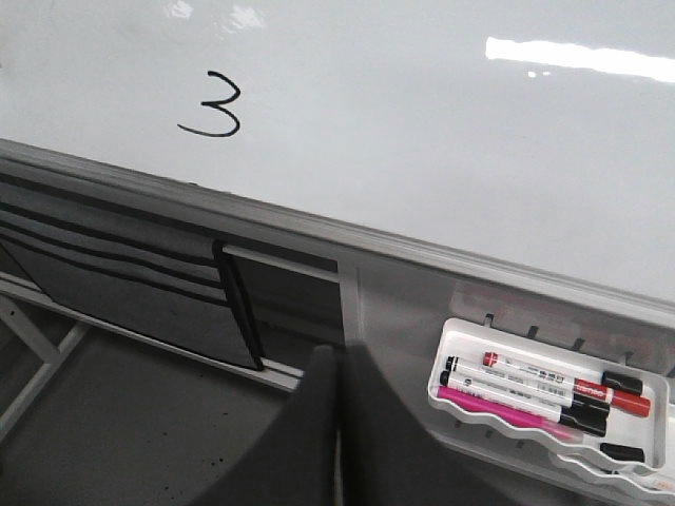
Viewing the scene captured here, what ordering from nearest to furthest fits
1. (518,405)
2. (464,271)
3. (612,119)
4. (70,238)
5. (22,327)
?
1. (612,119)
2. (464,271)
3. (518,405)
4. (70,238)
5. (22,327)

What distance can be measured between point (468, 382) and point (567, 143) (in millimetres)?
235

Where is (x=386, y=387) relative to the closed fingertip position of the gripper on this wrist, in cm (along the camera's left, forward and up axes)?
(-0.7, -2.5, 0.6)

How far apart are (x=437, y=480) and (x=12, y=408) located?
1.351 metres

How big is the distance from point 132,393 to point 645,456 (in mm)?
1104

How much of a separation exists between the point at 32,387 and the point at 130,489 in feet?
1.087

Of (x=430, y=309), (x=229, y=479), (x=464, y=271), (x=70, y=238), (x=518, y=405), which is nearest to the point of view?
(x=229, y=479)

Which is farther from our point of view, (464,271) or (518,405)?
(518,405)

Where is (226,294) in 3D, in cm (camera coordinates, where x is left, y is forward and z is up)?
(13.7, 61.1, -6.2)

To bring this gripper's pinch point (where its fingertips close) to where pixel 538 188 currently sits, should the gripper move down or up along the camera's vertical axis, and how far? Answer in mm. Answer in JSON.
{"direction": "up", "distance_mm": 69}

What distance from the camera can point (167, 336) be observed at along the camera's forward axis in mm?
789

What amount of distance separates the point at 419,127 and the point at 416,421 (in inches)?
12.28

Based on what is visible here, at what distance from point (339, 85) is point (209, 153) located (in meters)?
0.128

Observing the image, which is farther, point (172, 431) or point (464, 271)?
point (172, 431)

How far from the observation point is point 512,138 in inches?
13.81

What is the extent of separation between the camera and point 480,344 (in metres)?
0.492

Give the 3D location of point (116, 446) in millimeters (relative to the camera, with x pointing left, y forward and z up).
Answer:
(500, 1155, -453)

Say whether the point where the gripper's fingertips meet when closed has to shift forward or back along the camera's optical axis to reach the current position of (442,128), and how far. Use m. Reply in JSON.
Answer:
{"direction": "forward", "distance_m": 0.246}

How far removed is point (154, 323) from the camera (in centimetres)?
76.0

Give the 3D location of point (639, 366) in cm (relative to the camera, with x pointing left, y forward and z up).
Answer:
(-26.2, 45.8, -10.9)

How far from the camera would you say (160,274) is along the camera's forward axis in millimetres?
632

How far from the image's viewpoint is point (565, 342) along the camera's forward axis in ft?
1.541

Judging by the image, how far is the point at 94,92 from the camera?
0.452 metres

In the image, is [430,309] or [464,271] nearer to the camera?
[464,271]

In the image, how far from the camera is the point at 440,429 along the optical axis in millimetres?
703

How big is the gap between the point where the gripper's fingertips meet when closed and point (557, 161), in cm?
28.3

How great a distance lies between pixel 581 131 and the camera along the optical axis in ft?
1.103
